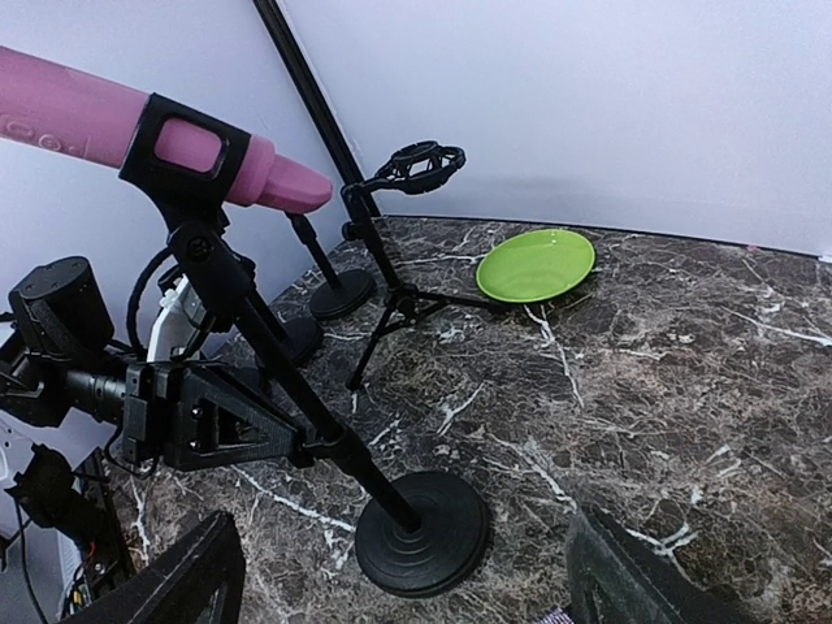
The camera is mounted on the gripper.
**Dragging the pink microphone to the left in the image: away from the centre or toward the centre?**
away from the centre

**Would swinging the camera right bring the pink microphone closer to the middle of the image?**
no

